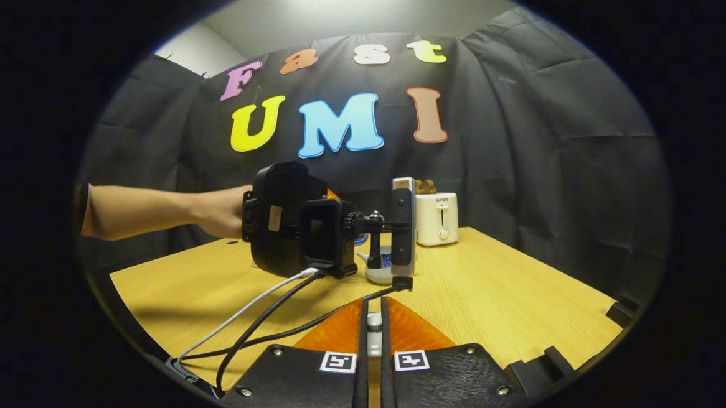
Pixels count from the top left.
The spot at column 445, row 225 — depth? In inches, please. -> 20.6
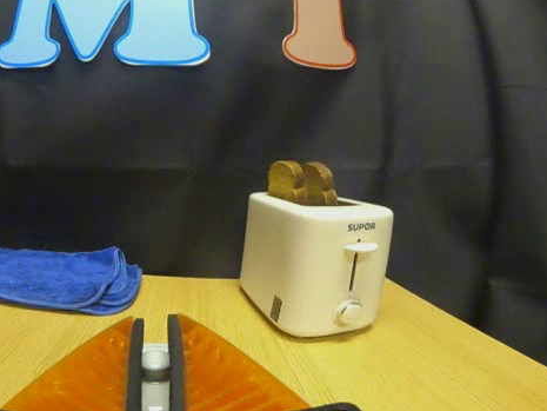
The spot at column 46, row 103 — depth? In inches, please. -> 18.6
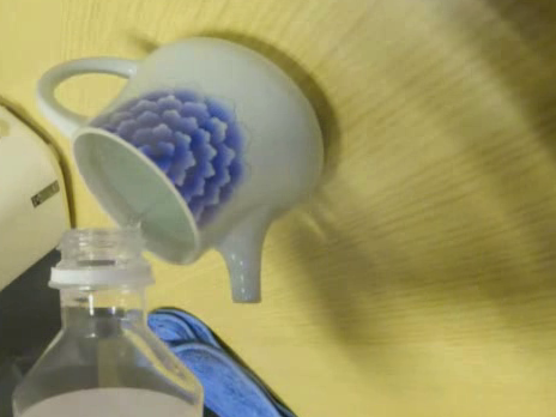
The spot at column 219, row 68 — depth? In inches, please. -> 5.1
